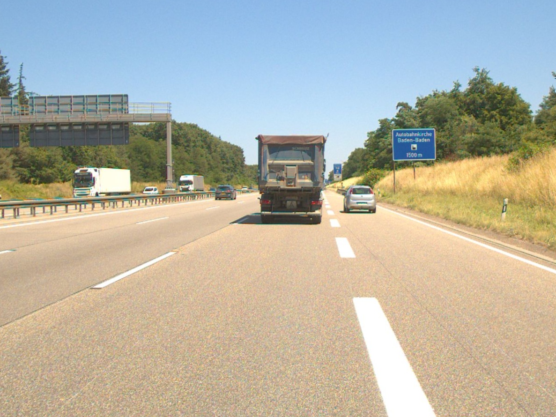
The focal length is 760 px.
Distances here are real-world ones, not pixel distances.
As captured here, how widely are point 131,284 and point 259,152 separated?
16341 mm

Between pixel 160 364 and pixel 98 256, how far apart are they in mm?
10225

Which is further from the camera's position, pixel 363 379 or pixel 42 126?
pixel 42 126

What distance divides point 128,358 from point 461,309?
4.49 meters

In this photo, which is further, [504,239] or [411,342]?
[504,239]

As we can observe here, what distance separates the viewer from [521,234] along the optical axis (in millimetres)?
21533

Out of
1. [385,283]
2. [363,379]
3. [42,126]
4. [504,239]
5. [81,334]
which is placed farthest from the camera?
[42,126]

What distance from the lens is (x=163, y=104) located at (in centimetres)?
7043

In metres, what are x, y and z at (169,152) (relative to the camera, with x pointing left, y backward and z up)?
(10.01, -70.61, 4.94)

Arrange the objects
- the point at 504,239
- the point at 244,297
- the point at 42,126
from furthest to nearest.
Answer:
the point at 42,126 > the point at 504,239 > the point at 244,297

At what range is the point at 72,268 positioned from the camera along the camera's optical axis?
46.2ft

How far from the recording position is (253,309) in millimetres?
9389

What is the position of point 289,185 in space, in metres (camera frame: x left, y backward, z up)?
(-0.41, -28.04, 0.83)

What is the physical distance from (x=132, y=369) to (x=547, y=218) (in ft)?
59.6

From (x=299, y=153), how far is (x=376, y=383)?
22.3 metres

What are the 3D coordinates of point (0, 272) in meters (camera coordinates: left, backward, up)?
(4.82, -13.45, -1.06)

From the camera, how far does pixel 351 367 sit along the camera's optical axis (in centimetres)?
656

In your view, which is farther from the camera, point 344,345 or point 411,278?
point 411,278

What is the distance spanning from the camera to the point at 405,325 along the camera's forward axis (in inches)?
332

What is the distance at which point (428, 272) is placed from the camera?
44.0ft

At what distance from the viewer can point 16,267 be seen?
14.3 m

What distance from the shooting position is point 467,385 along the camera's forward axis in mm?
5859

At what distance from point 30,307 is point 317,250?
9.41m
